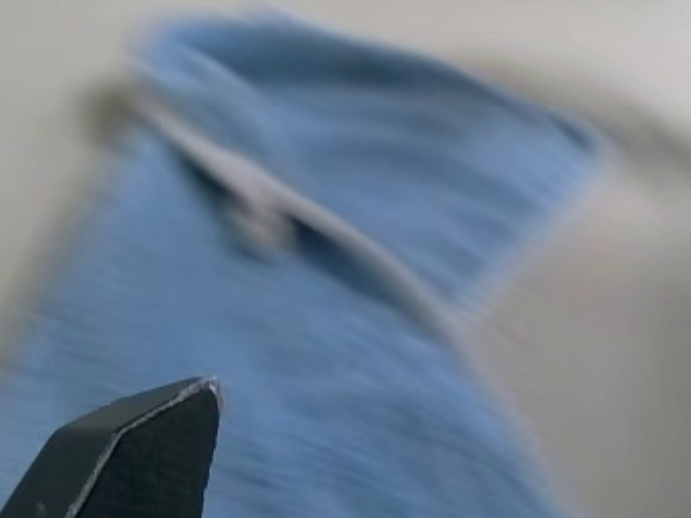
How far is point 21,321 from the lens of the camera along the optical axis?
0.23 meters

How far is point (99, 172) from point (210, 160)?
4.1cm

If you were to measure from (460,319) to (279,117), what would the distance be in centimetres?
12.5

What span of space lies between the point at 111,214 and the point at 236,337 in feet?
0.21

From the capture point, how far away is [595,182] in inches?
14.18

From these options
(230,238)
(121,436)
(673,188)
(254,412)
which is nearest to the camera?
(121,436)

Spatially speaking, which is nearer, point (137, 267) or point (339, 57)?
point (137, 267)

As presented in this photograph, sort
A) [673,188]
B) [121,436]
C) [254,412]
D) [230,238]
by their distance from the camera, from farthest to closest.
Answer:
[673,188], [230,238], [254,412], [121,436]

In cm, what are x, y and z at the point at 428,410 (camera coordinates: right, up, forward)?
(2.4, -4.3, 22.4)

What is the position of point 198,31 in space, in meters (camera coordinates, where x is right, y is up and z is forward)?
(-0.062, 0.097, 0.357)

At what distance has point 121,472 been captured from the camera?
2.92 inches

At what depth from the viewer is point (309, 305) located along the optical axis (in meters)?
0.24

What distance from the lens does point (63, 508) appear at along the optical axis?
6.6 cm

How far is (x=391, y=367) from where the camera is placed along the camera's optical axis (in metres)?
0.23

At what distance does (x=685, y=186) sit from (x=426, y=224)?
0.16 meters

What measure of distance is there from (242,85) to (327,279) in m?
0.12

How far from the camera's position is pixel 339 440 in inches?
8.07

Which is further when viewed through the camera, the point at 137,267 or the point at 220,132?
the point at 220,132

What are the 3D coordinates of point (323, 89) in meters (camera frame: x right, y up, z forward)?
(-0.009, 0.076, 0.370)

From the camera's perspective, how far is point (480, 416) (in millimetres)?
226

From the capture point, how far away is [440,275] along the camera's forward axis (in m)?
0.28

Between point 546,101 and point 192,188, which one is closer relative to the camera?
point 192,188

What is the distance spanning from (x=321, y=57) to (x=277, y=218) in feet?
0.46
